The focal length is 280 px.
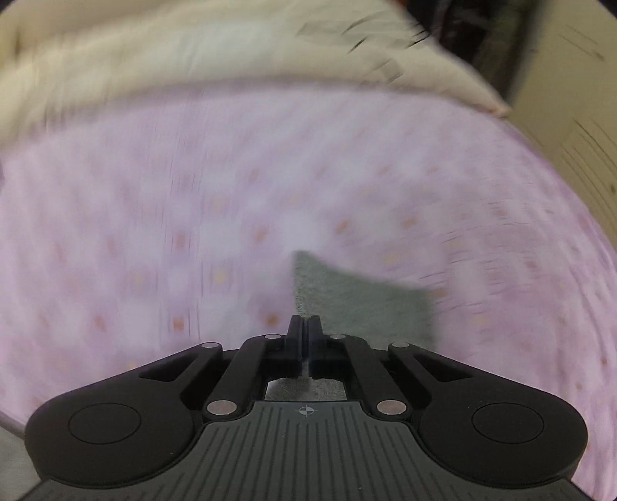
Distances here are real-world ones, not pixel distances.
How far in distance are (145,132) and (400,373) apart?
432mm

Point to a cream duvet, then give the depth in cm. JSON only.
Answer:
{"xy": [192, 50], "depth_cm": 40.0}

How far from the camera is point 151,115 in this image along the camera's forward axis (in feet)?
1.214

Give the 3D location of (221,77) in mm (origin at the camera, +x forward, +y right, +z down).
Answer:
(404, -146, -314)

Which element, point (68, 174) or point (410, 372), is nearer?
point (410, 372)

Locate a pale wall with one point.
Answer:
(570,127)

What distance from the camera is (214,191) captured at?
0.916 ft

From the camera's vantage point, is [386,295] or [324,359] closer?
[324,359]

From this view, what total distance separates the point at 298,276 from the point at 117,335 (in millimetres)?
157

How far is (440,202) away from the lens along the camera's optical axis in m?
0.305

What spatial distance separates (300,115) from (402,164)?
0.165 metres

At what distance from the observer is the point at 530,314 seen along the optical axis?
231 millimetres

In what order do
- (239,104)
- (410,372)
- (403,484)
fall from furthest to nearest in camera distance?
(239,104) > (410,372) > (403,484)

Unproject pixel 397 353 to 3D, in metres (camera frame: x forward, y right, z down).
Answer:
(0.083, 0.029, 0.029)

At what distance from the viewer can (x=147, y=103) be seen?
39.4 cm

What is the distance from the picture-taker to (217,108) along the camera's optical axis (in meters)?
0.382

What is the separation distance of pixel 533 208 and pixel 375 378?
44.6cm

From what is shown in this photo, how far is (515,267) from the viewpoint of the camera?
26.4 centimetres

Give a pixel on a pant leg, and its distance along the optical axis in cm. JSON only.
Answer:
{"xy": [366, 304], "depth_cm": 20.1}

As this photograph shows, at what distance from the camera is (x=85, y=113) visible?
1.219 ft
